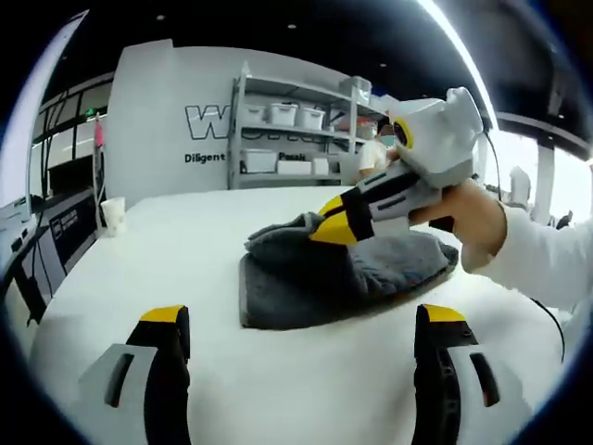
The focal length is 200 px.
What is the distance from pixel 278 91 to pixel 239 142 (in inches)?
40.62

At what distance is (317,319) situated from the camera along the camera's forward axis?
18.8cm

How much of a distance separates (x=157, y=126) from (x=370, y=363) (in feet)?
9.107

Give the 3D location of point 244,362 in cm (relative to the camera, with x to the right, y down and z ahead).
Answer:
(-4.9, 12.0, 13.2)

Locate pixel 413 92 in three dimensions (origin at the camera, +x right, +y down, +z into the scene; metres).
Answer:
(2.514, -2.904, 3.091)

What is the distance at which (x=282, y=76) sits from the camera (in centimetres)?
232.8

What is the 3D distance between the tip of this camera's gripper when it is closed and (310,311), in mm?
85

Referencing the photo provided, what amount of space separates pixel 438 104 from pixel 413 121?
0.101ft

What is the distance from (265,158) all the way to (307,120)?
0.684m

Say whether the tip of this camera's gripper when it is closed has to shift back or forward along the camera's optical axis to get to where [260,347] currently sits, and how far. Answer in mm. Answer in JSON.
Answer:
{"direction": "forward", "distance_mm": 28}

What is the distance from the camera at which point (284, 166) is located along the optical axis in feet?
7.718

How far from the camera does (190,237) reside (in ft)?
1.206

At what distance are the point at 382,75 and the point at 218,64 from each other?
286.2 centimetres

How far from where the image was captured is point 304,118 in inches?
82.41

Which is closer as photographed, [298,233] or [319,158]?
[298,233]

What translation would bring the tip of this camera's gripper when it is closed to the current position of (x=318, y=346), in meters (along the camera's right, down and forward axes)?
(0.019, 0.065, 0.033)

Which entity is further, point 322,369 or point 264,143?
point 264,143

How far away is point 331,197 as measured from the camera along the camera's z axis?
2.829ft

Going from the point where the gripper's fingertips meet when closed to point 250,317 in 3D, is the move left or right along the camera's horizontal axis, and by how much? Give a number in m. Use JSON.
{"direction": "left", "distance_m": 0.049}

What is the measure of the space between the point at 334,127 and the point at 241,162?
5.371ft

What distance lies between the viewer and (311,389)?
0.112 meters

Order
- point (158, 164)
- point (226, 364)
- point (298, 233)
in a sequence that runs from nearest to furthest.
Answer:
point (226, 364)
point (298, 233)
point (158, 164)

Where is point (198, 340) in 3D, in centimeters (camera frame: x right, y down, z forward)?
(-9.8, 11.3, 14.5)

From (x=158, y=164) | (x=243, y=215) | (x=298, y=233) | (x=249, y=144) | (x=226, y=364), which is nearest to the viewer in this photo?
(x=226, y=364)

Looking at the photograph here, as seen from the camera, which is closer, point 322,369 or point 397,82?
point 322,369

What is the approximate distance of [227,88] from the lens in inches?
80.73

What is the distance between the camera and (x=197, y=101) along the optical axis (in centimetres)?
192.4
